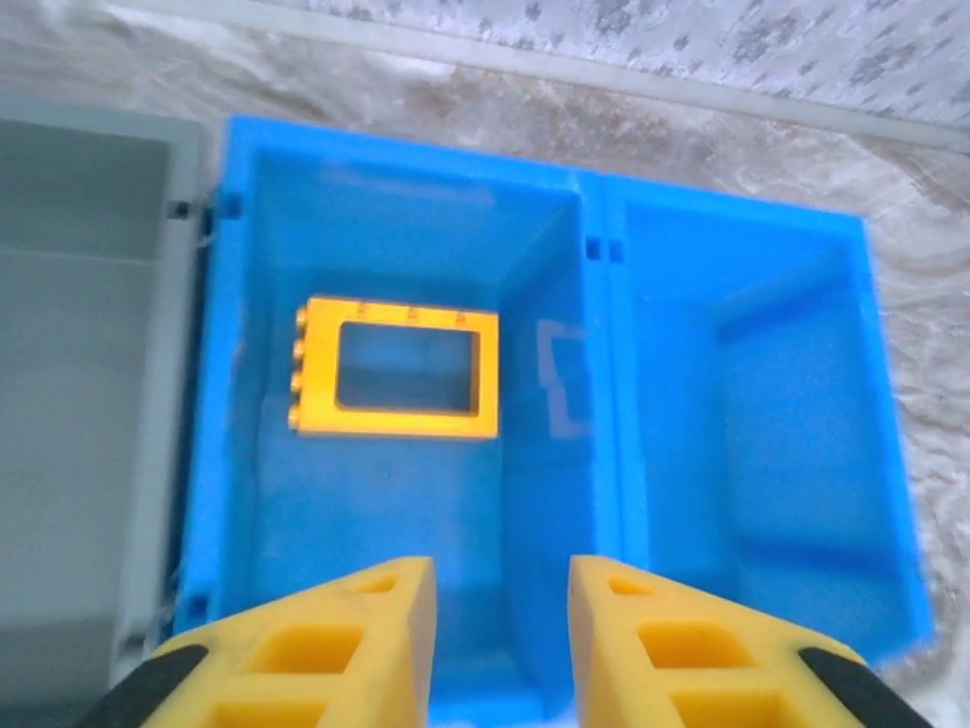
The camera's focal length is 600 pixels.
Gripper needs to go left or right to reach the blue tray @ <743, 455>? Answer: right
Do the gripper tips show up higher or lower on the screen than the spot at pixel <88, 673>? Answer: higher
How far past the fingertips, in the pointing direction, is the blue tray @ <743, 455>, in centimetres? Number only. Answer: 23.7
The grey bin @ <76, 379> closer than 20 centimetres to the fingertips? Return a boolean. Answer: false
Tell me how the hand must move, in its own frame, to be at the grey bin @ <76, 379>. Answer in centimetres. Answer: left by 20.0, down by 5.5, forward by 17.7
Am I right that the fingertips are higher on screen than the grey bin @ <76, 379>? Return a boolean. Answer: false
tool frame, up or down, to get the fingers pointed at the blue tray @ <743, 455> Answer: down
